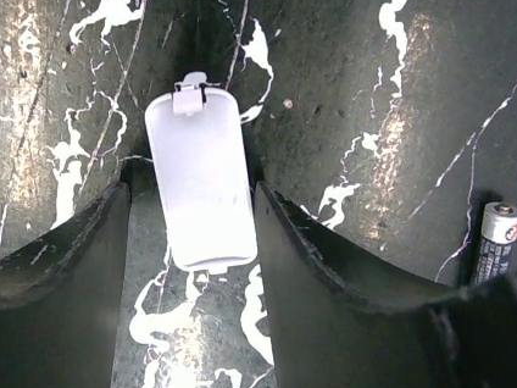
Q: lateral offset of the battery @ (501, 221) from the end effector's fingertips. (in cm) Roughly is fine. 9 cm right, roughly.
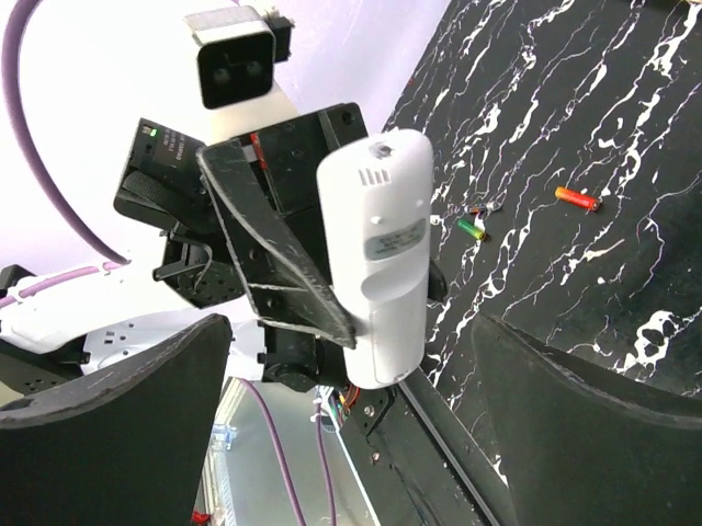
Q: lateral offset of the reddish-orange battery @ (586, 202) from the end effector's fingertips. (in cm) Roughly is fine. 21 cm right, roughly.
